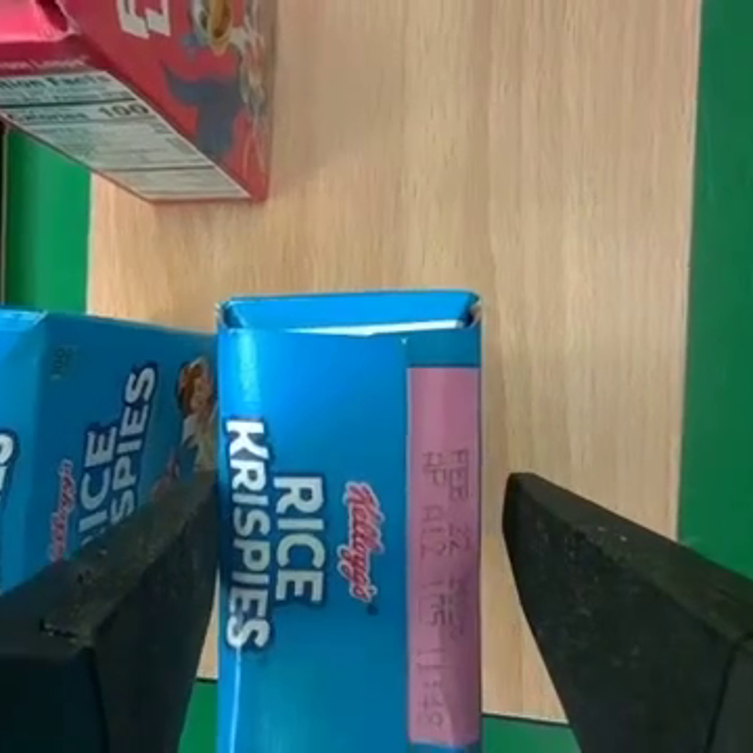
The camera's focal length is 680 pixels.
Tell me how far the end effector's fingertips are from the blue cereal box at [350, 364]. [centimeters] roughly 2.7 centimeters
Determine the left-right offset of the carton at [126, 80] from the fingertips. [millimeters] 44 millimeters left, approximately.
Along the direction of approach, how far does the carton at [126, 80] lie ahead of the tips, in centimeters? Close to 4.4 centimeters.
